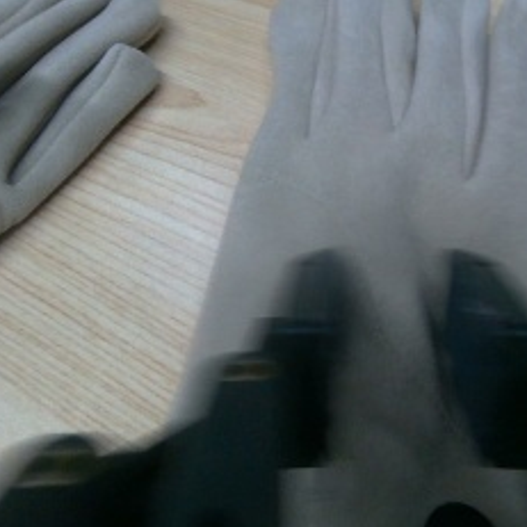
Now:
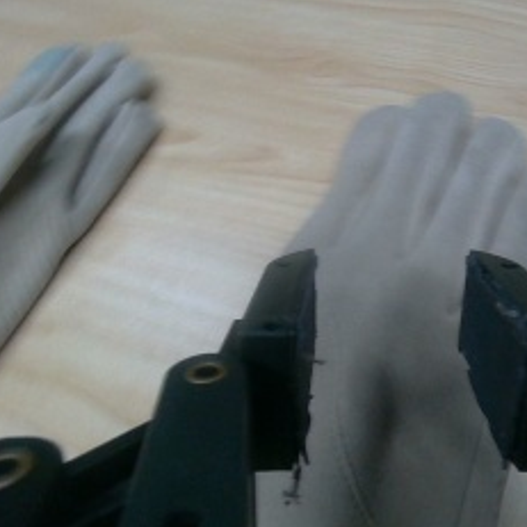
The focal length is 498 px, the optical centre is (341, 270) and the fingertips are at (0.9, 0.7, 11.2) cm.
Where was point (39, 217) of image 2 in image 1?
out of view
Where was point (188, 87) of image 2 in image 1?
[208, 35]
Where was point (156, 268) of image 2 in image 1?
[107, 281]
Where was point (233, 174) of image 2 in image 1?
[239, 161]
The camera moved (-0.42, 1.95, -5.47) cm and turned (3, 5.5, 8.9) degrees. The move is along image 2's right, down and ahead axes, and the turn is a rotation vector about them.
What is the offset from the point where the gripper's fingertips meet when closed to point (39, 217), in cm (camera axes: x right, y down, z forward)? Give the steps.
Match in image 1: out of view, so can't triangulate
Depth by eye ≈ 16.9 cm
Right of the camera = (x - centre x) · depth / focal length = (39 - 341) · 16.9 / 498 = -10.2 cm
Down from the camera = (y - centre y) · depth / focal length = (217 - 270) · 16.9 / 498 = -1.8 cm
Offset = (right, down, depth) - fingertips = (-10.2, -1.8, 16.9) - (0.9, 0.7, 11.2) = (-11.1, -2.5, 5.7) cm
If I closed now, would that point be between the fingertips? no
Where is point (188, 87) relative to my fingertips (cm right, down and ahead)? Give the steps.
Match in image 1: (208, 35)
Lens distortion: small
Without the rotation = (208, 35) rotated by (-3, -5.5, -8.9) degrees = (125, 86)
Shift in x = 125 - 188 = -63 px
Pixels from centre = 125 - 341 = -216 px
Depth = (focal length · move right - pixels from centre · move ahead) / shift = (498 · (-0.42) - (-216) · (-5.47)) / (-63) = (-209.16 - 1181.52) / (-63) = -1390.68 / (-63) = 22.1 cm
Right of the camera = (x - centre x) · depth / focal length = (188 - 341) · 22.1 / 498 = -6.8 cm
Down from the camera = (y - centre y) · depth / focal length = (87 - 270) · 22.1 / 498 = -8.1 cm
Offset = (right, down, depth) - fingertips = (-6.8, -8.1, 22.1) - (0.9, 0.7, 11.2) = (-7.7, -8.8, 10.9) cm
If I closed now, would that point be between the fingertips? no
